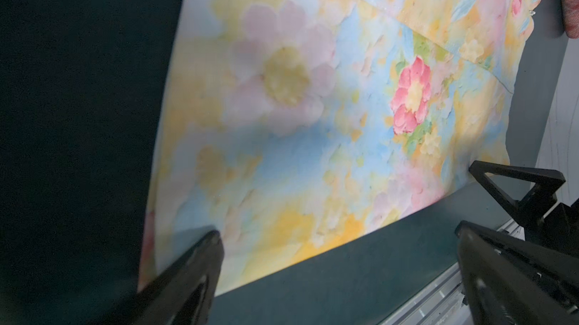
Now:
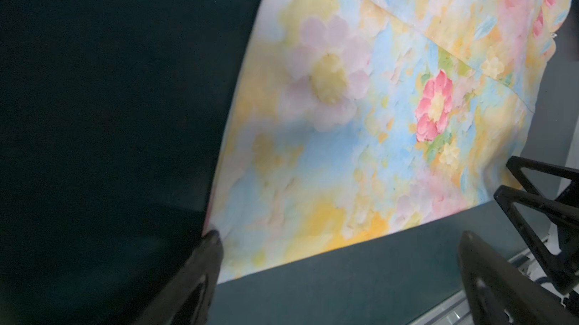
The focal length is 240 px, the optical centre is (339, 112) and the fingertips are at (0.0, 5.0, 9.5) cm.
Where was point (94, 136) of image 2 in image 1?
out of view
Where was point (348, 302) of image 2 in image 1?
[325, 307]
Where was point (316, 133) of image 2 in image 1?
[275, 138]
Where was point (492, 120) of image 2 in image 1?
[471, 105]
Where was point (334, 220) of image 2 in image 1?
[302, 229]
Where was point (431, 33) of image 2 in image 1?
[405, 17]
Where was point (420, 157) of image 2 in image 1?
[399, 150]
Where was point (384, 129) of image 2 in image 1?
[357, 126]
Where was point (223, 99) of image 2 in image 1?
[144, 112]
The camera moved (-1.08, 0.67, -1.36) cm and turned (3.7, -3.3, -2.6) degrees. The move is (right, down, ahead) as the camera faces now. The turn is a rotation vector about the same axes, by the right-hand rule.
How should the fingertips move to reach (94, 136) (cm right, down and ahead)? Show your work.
In image 1: out of view, so can't triangulate
Depth ≈ 6.9 cm
Right of the camera = (x - centre x) × depth / focal length = (94 - 339) × 6.9 / 240 = -7.0 cm
Down from the camera = (y - centre y) × depth / focal length = (136 - 112) × 6.9 / 240 = 0.7 cm
Offset = (right, down, depth) - fingertips = (-7.0, 0.7, 6.9) - (0.0, 5.0, 9.5) = (-7.0, -4.3, -2.6) cm
Between the fingers? no
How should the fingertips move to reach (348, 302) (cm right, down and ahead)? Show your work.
In image 1: (325, 307)
Lens distortion: small
With the camera's turn undone = (325, 307) rotated by (-3.7, 3.3, 2.6) degrees = (329, 333)
Parallax in y = 333 - 302 = 31 px
Pixels from centre = 333 - 112 = 221 px
Depth = (focal length × move down - pixels from centre × move ahead) / parallax = (240 × 0.67 - 221 × (-1.36)) / 31 = (160.8 - (-300.56)) / 31 = 461.36 / 31 = 14.9 cm
Right of the camera ≈ 0.6 cm
Down from the camera ≈ 11.1 cm
Offset = (right, down, depth) - fingertips = (0.6, 11.1, 14.9) - (0.0, 5.0, 9.5) = (0.6, 6.1, 5.4) cm
Between the fingers? no
